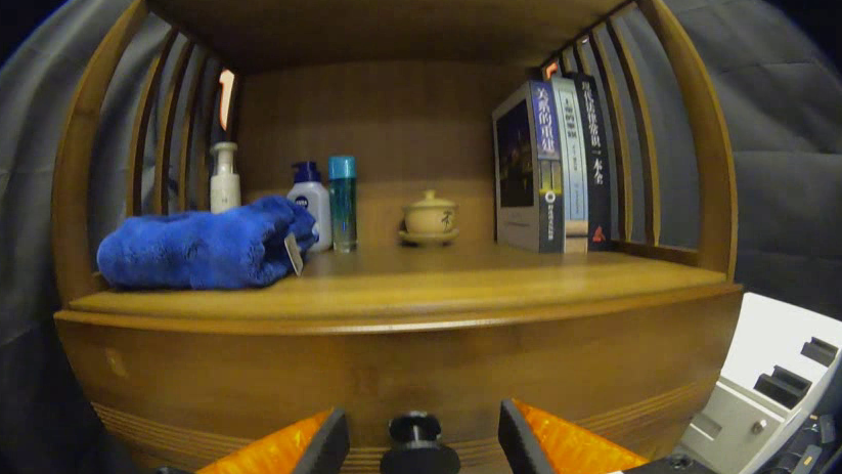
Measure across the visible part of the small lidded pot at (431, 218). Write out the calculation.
True span ≈ 7.6 cm
Opposite edges: (402, 218), (456, 218)
Span in pixels = 456 − 402 = 54 px
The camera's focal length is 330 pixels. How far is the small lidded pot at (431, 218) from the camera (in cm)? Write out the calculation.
Distance = focal length × true span / span in pixels = 330 × 7.6 / 54 = 46.4 cm
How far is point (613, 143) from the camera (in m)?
0.364
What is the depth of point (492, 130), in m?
0.522
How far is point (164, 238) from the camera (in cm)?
19.1
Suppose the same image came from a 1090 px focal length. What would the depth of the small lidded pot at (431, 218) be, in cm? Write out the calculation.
Distance = focal length × true span / span in pixels = 1090 × 7.6 / 54 = 153.4 cm
